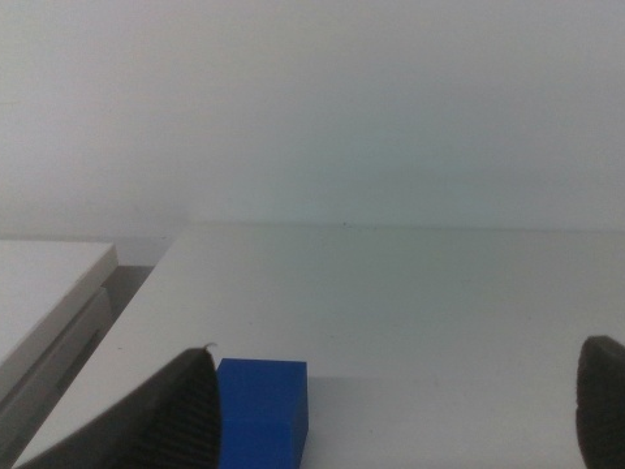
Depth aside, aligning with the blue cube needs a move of 6.3 centimetres to the left and 12.5 centimetres down.
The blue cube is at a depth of 31.1 centimetres.
